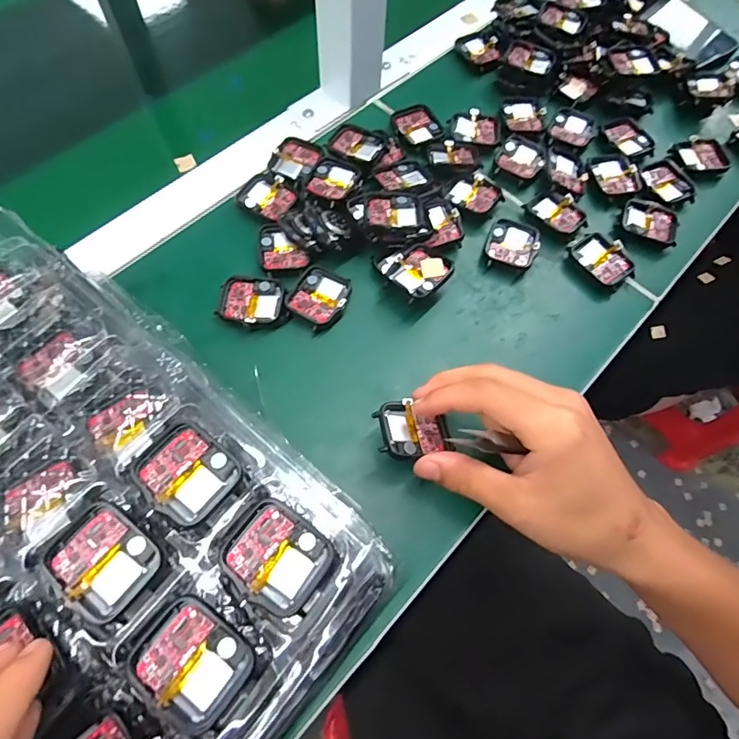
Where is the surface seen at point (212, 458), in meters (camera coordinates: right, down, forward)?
(-0.073, 0.042, 0.222)

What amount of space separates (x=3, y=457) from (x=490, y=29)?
53.0cm

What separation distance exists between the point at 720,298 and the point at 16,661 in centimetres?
78.3

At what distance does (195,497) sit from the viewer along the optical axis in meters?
0.215

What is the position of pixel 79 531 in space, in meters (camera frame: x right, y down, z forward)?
(-0.127, 0.071, 0.206)

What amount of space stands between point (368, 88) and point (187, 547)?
1.297 ft

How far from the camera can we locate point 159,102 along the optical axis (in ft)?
2.430

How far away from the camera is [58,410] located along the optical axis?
0.230 meters

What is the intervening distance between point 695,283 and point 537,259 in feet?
1.412

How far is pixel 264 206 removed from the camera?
366 millimetres

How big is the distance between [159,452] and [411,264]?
0.685 ft

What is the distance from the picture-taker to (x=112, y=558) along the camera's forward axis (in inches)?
8.06

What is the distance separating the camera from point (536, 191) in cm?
39.2

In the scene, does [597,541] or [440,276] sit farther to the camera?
[440,276]

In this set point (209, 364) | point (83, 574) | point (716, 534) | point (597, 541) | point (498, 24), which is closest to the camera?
point (83, 574)

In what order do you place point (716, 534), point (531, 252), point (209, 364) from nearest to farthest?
point (209, 364) < point (531, 252) < point (716, 534)

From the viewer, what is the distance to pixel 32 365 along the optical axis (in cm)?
24.4

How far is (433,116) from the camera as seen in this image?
0.411 m

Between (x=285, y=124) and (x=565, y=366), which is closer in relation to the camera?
(x=565, y=366)

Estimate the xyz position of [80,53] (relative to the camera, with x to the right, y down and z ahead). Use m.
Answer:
(-0.412, -0.450, 0.669)

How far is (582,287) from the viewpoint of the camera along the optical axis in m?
0.359

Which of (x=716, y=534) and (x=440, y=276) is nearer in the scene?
(x=440, y=276)

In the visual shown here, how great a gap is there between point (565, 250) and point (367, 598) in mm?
289
